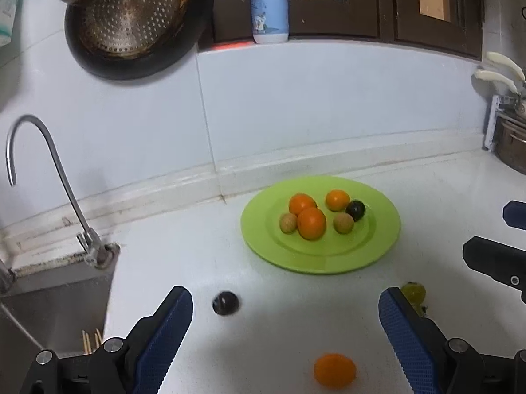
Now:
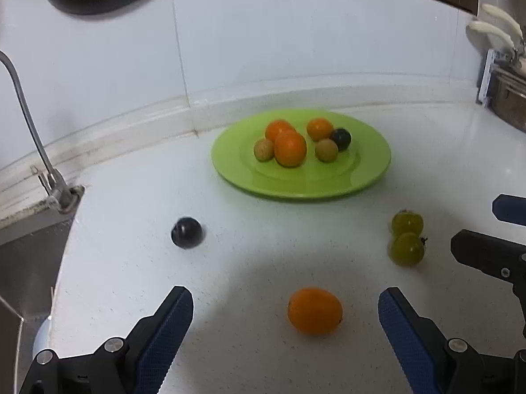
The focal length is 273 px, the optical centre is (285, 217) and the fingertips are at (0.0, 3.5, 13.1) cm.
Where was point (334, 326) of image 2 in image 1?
[350, 381]
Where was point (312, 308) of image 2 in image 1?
[332, 367]
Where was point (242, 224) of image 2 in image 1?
[271, 294]
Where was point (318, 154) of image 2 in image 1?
[336, 226]
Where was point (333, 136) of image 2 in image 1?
[349, 207]
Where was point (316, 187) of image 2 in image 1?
[335, 261]
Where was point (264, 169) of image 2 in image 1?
[288, 241]
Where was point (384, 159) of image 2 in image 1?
[395, 229]
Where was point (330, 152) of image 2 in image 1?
[347, 224]
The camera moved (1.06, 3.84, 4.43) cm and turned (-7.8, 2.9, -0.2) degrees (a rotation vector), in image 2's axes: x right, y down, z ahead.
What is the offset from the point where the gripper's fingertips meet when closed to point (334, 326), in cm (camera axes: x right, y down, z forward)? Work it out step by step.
In image 1: (350, 381)
Lens distortion: too large to triangulate
Estimated depth ~ 16.3 cm
Right of the camera ~ 3.1 cm
Down from the camera ~ 7.0 cm
From the fingertips = (right, down, depth) - fingertips = (3.1, 7.0, 16.3) - (0.0, 3.5, 13.1) = (3.1, 3.5, 3.2) cm
Between the fingers? no
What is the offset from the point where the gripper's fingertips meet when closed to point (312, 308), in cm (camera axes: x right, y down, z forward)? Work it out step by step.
In image 1: (332, 367)
Lens distortion: too large to triangulate
Estimated depth ~ 16.2 cm
Right of the camera ~ 1.7 cm
Down from the camera ~ 5.7 cm
From the fingertips = (right, down, depth) - fingertips = (1.7, 5.7, 16.2) - (0.0, 3.5, 13.1) = (1.7, 2.2, 3.1) cm
Between the fingers? no
